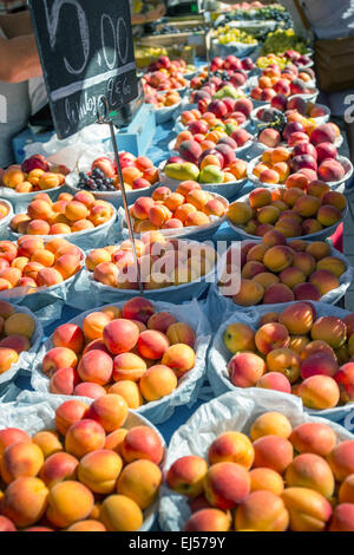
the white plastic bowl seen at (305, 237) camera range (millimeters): 1268
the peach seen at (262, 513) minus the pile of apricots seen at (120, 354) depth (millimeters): -225
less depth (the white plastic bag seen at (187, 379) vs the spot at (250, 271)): white plastic bag seen at (187, 379)
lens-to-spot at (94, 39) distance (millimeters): 1050
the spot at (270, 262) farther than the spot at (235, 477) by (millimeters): 366
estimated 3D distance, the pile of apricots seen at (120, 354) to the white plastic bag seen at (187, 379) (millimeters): 91
